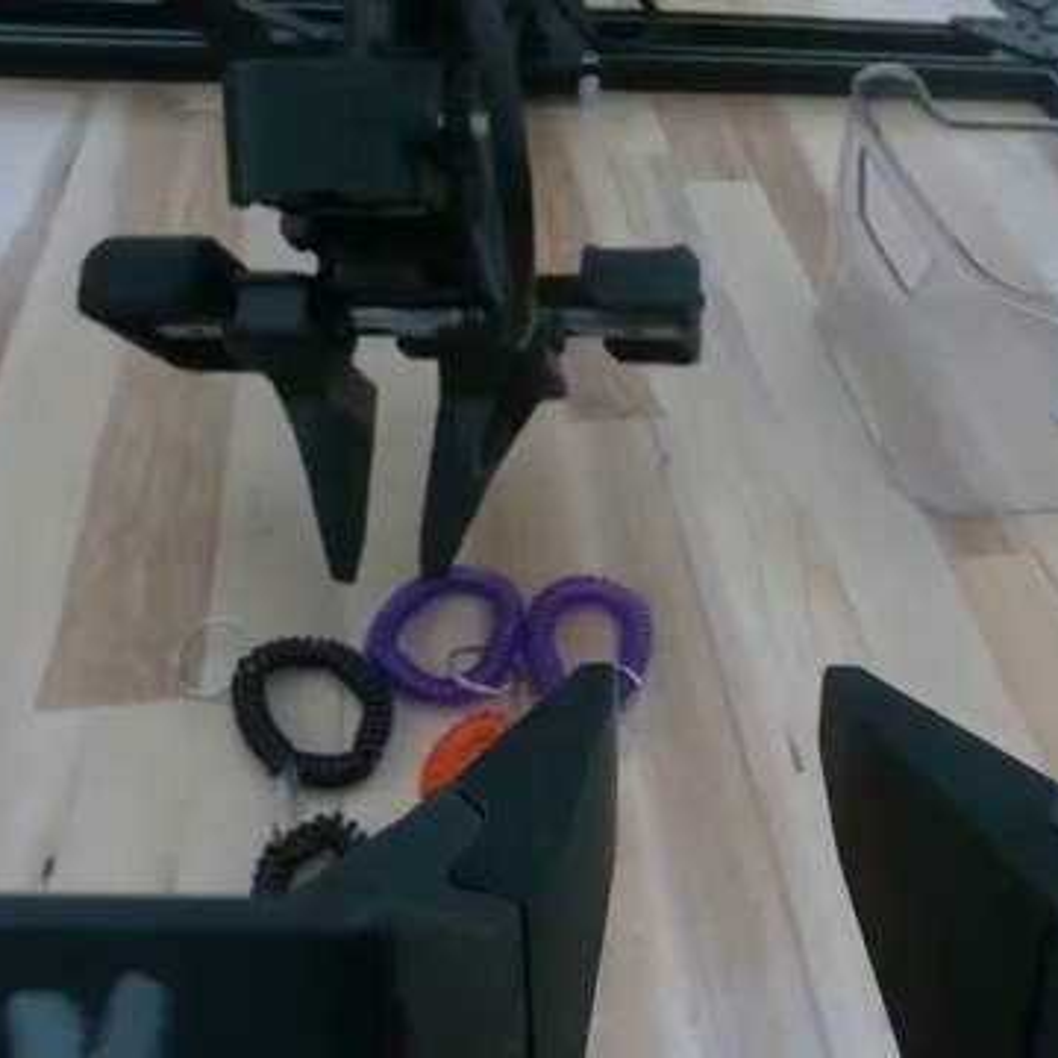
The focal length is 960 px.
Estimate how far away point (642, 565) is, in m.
0.340
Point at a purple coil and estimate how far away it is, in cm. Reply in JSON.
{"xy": [445, 689], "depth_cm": 29.3}
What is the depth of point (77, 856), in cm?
25.3
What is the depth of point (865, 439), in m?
0.395
